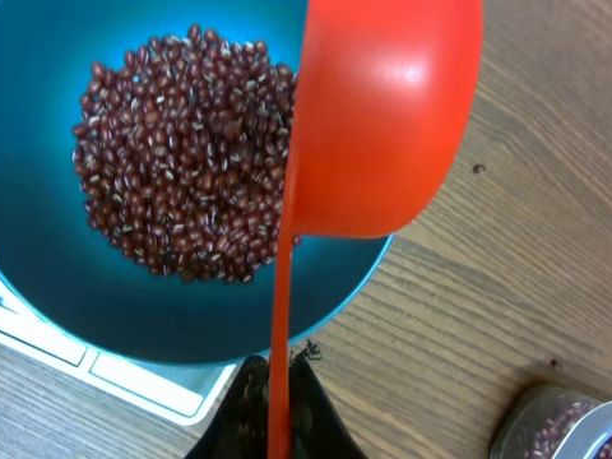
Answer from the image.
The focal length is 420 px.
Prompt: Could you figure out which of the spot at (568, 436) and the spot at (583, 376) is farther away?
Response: The spot at (583, 376)

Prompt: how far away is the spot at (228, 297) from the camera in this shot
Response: 20.1 centimetres

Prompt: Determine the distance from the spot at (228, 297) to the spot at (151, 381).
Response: 8.4 centimetres

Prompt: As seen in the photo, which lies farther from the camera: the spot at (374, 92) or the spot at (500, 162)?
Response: The spot at (500, 162)

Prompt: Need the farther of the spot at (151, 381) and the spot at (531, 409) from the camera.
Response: The spot at (531, 409)

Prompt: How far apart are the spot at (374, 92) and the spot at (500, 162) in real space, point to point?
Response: 22.9 centimetres

